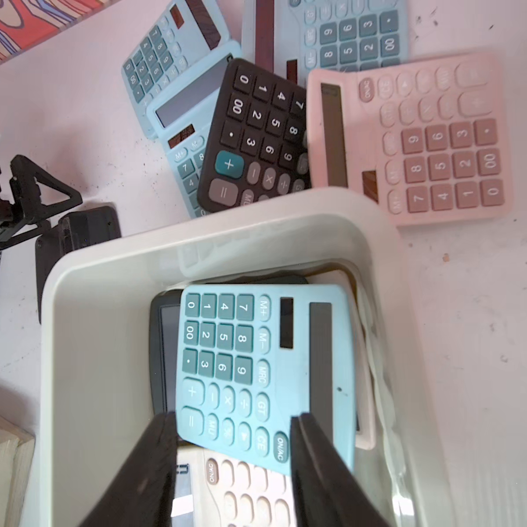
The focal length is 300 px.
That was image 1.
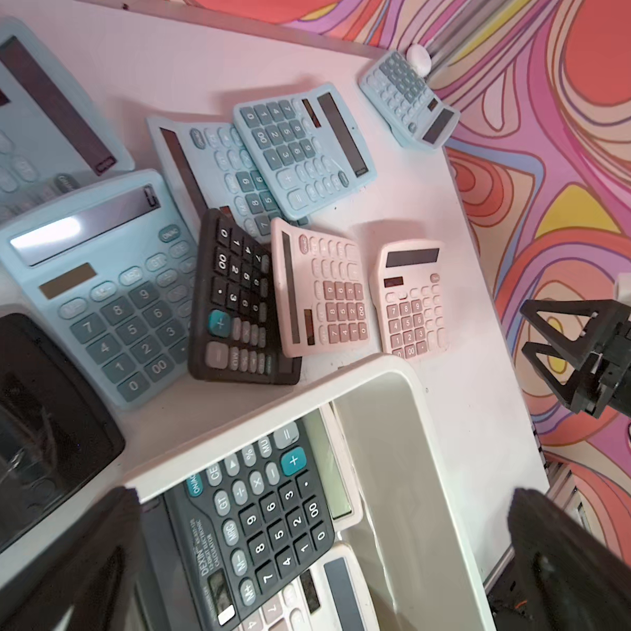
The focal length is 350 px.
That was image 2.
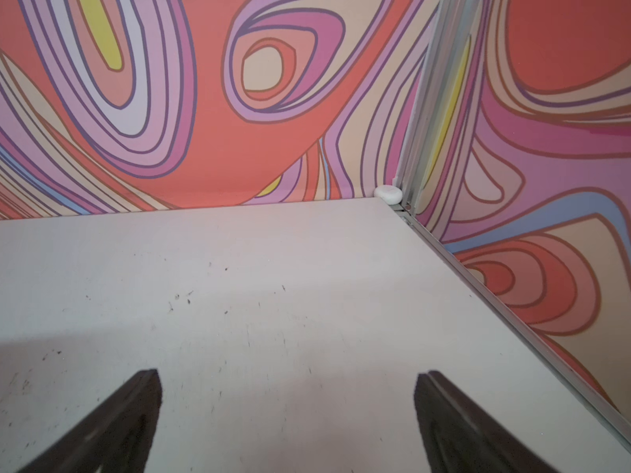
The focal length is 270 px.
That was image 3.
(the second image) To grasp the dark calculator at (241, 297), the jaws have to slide left.
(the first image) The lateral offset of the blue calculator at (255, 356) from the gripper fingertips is one centimetre right.
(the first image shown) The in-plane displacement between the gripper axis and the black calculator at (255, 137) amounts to one centimetre right and seven centimetres up.
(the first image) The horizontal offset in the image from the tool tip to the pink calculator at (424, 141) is fourteen centimetres right.
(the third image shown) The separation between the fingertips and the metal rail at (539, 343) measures thirty-one centimetres.
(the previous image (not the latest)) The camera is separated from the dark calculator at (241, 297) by twenty-eight centimetres.
